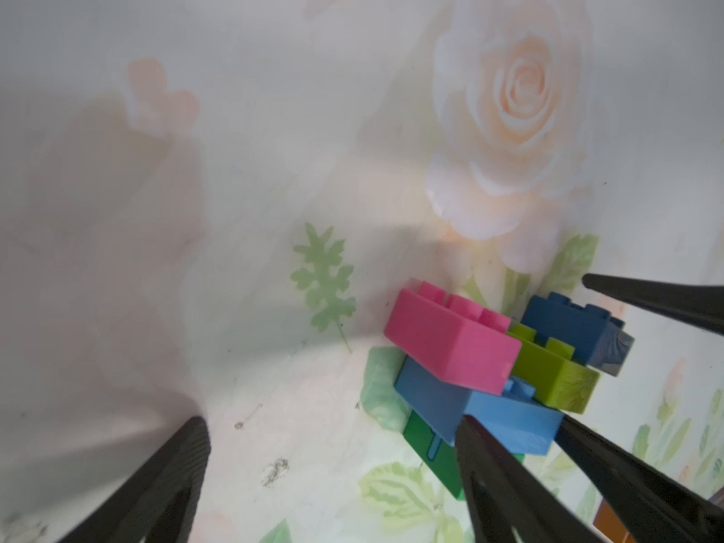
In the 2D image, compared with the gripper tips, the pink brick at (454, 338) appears higher.
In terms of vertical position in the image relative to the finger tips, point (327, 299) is further up.
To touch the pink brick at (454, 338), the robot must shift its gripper 3.9 cm right, 2.3 cm up and 1.5 cm forward.
